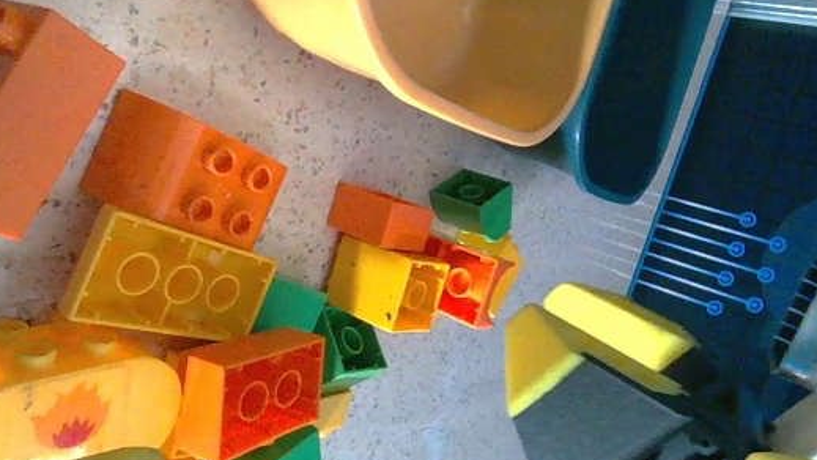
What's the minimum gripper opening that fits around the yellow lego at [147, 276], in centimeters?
3.1 cm

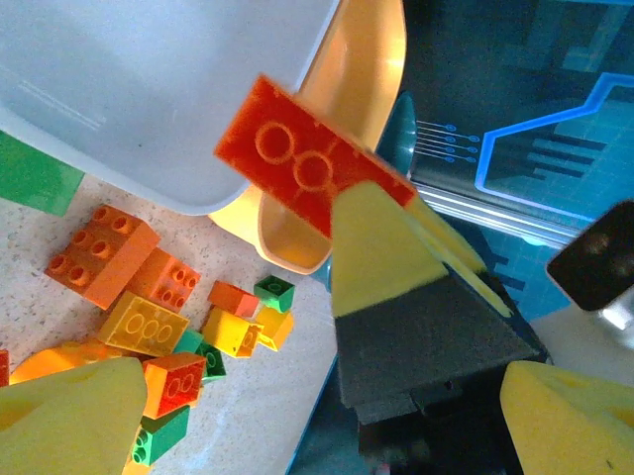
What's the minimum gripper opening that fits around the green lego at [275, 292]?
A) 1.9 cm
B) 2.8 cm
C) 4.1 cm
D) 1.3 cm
C

